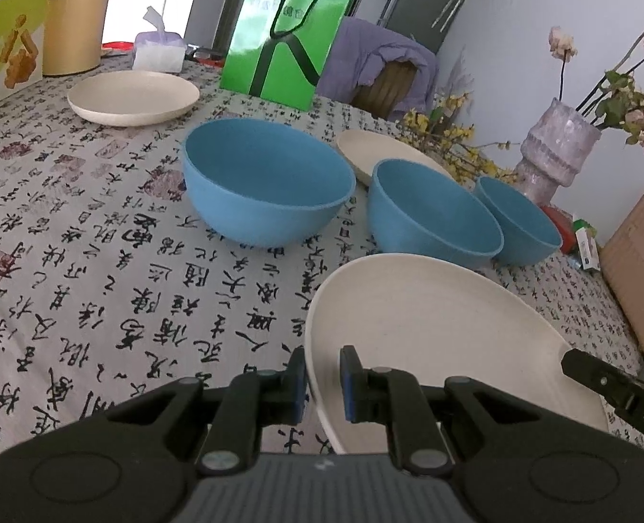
Work out whether point (115, 299) or point (121, 45) is the more distant one. Tell me briefly.
Of point (115, 299) and point (121, 45), the one sitting further away is point (121, 45).
Work out whether point (128, 15) or point (216, 278) is the more distant one. Tell me briefly.
Of point (128, 15) and point (216, 278), the one sitting further away is point (128, 15).
Work out whether point (372, 138) or point (46, 203) is the more distant one. Tell me briefly.
Of point (372, 138) and point (46, 203), the one sitting further away is point (372, 138).
Give me the depth of point (475, 34). Tell me briefly.
The z-distance from the camera to point (475, 34) is 202.4 centimetres.
Point (128, 15) is how far from point (372, 138)? Tell me briefly.
The segment joining point (372, 138) and point (128, 15) has a length of 303.0 centimetres.
Give an estimate of the distance between point (121, 45) and point (46, 203). Tell me briefly.
In the real scene, point (121, 45) and point (46, 203) are separated by 303.0 centimetres, point to point.
